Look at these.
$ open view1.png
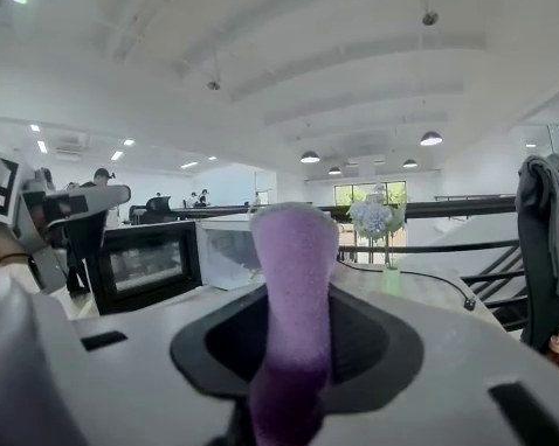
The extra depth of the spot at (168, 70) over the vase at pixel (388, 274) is 6.0 feet.
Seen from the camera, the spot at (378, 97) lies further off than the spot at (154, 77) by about 2.9 feet.
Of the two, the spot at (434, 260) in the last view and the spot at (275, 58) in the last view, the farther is the spot at (275, 58) in the last view.
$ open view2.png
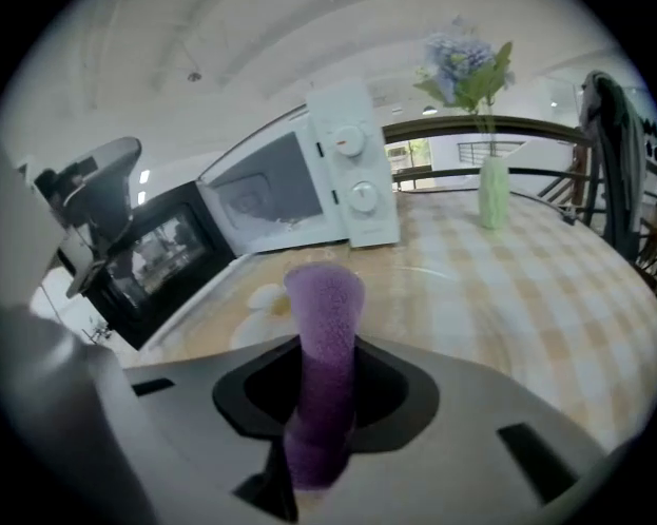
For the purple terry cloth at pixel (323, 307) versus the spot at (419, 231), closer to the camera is the purple terry cloth at pixel (323, 307).
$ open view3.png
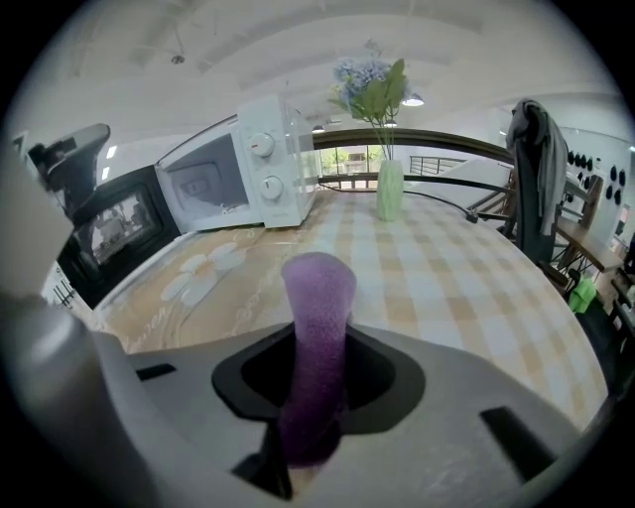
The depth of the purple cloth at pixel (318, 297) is 0.3 feet.
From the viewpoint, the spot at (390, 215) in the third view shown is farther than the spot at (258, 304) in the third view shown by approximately 0.4 feet.
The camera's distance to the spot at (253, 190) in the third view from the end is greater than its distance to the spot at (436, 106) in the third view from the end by 11.3 feet.
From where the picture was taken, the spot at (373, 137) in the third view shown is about 1.9 feet away.
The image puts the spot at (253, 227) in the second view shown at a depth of 1.5 feet.
